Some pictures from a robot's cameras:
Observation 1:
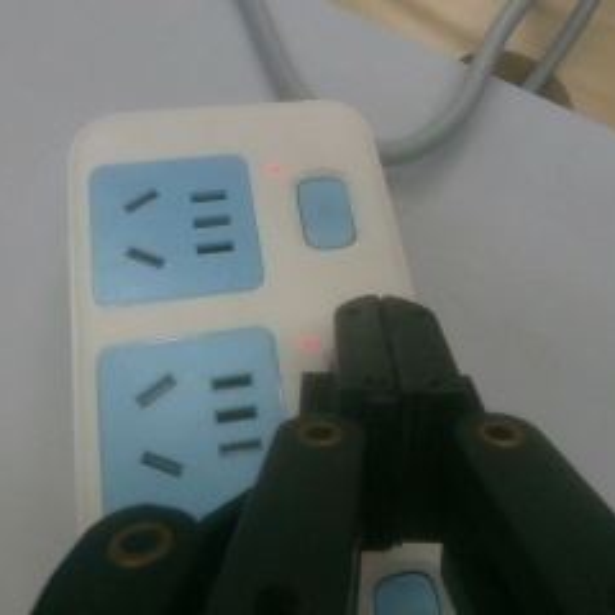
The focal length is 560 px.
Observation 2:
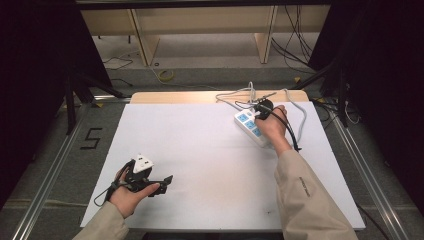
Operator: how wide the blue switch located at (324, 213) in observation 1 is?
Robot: 12 millimeters.
